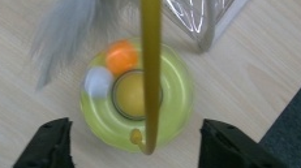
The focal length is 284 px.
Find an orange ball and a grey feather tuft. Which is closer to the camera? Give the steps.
Orange ball: at (121, 56), depth: about 20.8 cm
Grey feather tuft: at (69, 6), depth: about 24.8 cm
Compare the depths: 20.8 < 24.8
Closer: orange ball
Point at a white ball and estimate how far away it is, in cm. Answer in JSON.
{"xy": [98, 82], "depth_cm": 20.9}
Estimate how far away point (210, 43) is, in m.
0.261
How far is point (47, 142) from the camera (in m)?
0.082
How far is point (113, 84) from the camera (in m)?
0.208
